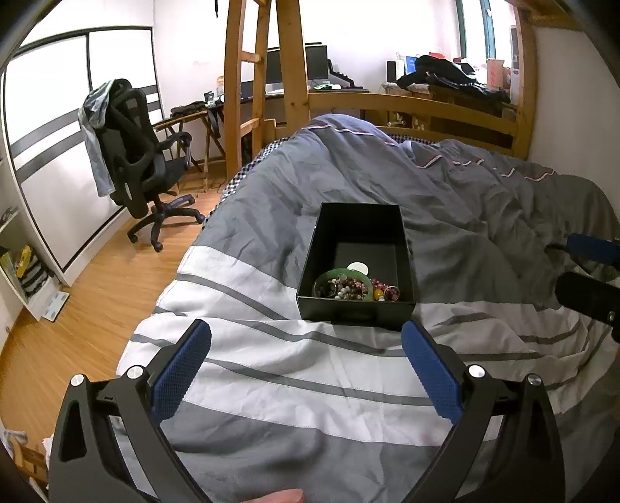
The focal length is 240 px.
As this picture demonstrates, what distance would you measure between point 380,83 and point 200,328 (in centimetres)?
222.0

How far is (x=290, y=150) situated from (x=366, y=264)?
0.329 m

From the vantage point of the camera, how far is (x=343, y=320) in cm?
24.2

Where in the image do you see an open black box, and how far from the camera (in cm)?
[359,262], 33.5 cm

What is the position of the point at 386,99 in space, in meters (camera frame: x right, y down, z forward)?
(0.313, -0.630, 0.759)

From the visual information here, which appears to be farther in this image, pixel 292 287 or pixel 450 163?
pixel 450 163

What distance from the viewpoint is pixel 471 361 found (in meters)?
0.198

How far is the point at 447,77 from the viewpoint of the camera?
2.491 feet

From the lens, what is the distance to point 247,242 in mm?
308

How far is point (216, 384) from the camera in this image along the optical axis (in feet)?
0.563

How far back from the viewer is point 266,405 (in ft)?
0.565

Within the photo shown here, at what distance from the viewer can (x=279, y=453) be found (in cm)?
13.9

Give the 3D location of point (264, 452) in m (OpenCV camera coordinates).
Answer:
(-0.034, 0.151, 0.138)

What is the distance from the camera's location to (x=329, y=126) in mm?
578

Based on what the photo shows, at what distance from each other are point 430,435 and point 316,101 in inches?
40.56

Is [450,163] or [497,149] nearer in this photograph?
[450,163]

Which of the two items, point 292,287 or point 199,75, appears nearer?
point 292,287

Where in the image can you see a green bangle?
(340, 284)

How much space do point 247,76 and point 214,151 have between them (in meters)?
0.802
